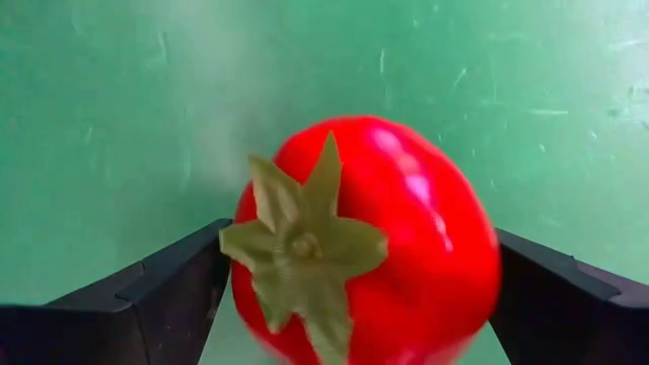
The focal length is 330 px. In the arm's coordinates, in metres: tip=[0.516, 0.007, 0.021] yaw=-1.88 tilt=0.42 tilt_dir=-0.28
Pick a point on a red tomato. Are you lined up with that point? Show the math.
Red tomato: pixel (375, 243)
Spot straight below the gripper: (356, 238)
Offset right in the image ≈ 0.000 m
Offset up in the image ≈ 0.003 m
Image right, in the arm's axes = (cos(yaw), sin(yaw)) = (cos(-1.88), sin(-1.88)) = (-0.304, -0.953)
Image up, in the arm's axes = (-sin(yaw), cos(yaw)) = (0.953, -0.304)
Move = offset right * image right + offset up * image up = 0.000 * (-0.304, -0.953) + 0.003 * (0.953, -0.304) = (0.003, -0.001) m
Goal = tip + move = (0.516, 0.007) + (0.003, -0.001) = (0.519, 0.006) m
Length of the move = sqrt(0.003^2 + (-0.001)^2) = 0.003 m
Lined up (within 0.02 m)? 0.003 < 0.02, so yes
